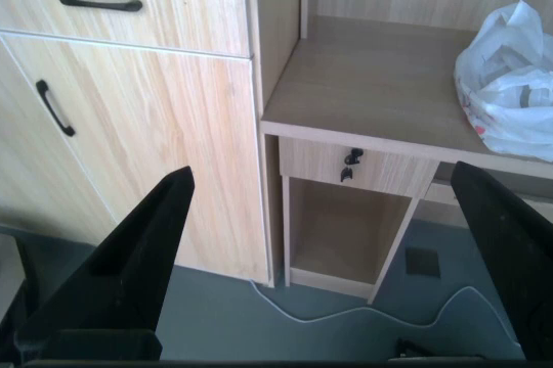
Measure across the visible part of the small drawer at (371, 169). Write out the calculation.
True size ≈ 28.8 cm
Endpoints: (280, 156), (431, 179)
Size in the image = √((431 − 280)² + (179 − 156)²) = 153 px
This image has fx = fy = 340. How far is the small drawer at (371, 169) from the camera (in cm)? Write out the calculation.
Distance = focal length × true size ÷ size in the image = 340 × 28.8 ÷ 153 = 64.0 cm
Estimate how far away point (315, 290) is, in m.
1.10
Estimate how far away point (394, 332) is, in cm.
102.5
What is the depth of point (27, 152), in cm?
78.9
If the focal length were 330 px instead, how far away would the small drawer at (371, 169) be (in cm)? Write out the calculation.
Distance = focal length × true size ÷ size in the image = 330 × 28.8 ÷ 153 = 62.1 cm
